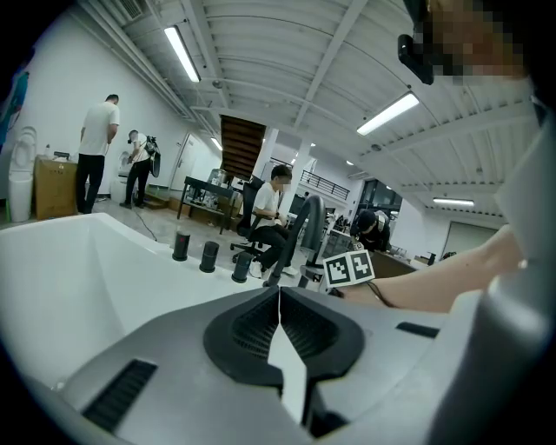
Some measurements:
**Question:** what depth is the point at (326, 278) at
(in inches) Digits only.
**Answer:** 10.8

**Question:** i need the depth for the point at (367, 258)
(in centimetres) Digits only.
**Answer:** 25.2

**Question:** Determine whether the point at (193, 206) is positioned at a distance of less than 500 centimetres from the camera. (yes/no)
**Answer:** yes

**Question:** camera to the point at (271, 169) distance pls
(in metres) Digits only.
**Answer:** 4.490

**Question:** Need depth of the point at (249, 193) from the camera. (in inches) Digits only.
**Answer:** 66.0

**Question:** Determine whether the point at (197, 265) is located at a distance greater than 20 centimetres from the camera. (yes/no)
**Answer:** yes

